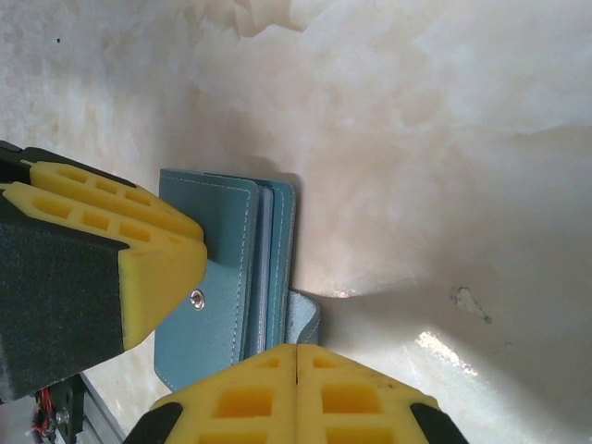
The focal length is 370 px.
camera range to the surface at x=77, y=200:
12 centimetres
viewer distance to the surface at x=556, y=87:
8 centimetres
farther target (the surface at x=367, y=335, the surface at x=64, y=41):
The surface at x=64, y=41
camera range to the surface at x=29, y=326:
10 centimetres
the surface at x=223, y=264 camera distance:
14 centimetres
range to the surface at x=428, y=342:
11 centimetres
